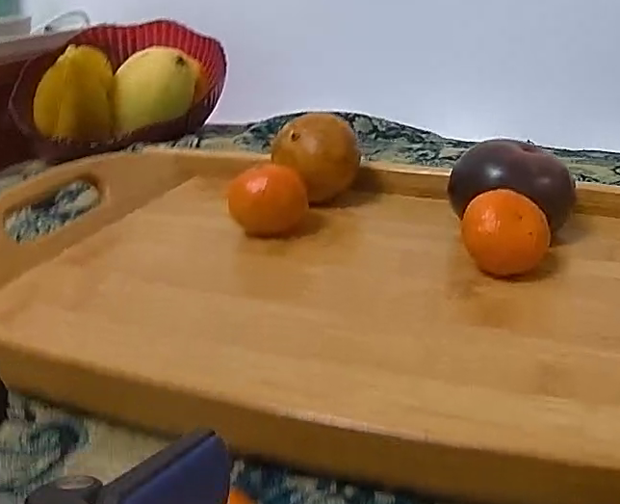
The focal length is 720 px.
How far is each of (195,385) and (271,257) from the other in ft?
0.47

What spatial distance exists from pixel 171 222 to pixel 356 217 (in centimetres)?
10.8

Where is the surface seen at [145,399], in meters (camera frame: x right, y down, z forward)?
(-0.056, 0.048, 0.233)

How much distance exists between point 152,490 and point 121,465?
0.468 ft

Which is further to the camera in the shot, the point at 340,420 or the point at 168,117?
the point at 168,117

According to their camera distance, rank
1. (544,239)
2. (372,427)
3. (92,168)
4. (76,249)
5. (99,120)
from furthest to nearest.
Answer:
(99,120)
(92,168)
(76,249)
(544,239)
(372,427)

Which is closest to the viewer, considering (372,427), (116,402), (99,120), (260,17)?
(372,427)

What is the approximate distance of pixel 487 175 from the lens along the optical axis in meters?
0.35

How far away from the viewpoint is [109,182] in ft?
1.44

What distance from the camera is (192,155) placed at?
1.617ft

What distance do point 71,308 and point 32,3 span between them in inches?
31.47

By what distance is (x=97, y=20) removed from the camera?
0.92 meters

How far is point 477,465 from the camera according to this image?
0.19 metres

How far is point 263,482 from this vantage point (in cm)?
22.1

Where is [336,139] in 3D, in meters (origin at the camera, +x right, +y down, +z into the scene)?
(0.014, -0.064, 0.409)

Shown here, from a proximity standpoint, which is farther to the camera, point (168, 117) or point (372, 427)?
point (168, 117)

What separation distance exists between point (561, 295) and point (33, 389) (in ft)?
0.74

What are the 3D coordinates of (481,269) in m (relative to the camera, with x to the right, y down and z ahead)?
(0.080, 0.008, 0.329)

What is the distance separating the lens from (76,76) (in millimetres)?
585

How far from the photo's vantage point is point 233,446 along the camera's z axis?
0.23m

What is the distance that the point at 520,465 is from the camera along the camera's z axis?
0.18 metres

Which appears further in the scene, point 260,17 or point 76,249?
point 260,17

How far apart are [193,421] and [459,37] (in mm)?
627
